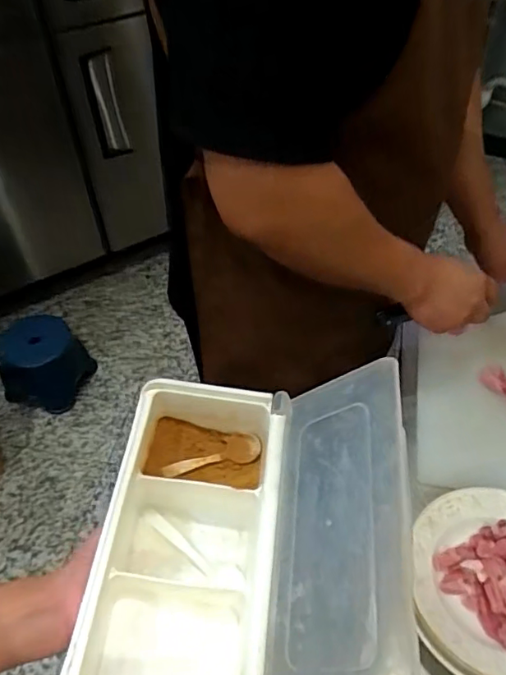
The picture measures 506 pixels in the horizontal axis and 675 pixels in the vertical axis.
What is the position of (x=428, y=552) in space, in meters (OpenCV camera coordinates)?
(0.191, 0.234, 0.579)

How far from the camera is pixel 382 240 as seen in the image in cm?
54.1

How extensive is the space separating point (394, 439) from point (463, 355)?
0.53 metres

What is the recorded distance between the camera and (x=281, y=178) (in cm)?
45.1

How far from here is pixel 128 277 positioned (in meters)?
2.30

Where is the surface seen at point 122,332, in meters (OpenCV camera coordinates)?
(-0.490, -0.016, 2.055)

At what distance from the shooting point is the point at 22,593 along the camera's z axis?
1.263 feet

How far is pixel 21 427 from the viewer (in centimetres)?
175.2

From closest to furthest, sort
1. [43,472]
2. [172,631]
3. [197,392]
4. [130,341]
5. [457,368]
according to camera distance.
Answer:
[172,631], [197,392], [457,368], [43,472], [130,341]

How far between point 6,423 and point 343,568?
5.531 ft

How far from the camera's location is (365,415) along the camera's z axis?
0.37 metres

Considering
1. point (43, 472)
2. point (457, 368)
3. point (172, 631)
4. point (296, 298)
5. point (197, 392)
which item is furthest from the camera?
point (43, 472)

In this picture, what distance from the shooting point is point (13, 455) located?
5.610ft

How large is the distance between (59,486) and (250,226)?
136.5 cm

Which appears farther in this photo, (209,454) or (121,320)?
(121,320)

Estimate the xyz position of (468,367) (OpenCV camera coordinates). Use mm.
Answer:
(321, 45, 803)

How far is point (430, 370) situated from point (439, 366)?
1.6 centimetres

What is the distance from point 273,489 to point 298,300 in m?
0.30

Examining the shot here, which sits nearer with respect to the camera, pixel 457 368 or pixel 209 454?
pixel 209 454

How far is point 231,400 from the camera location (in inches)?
17.29

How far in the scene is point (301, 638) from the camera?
1.023 ft

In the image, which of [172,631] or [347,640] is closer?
[347,640]

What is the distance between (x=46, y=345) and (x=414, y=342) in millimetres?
1271
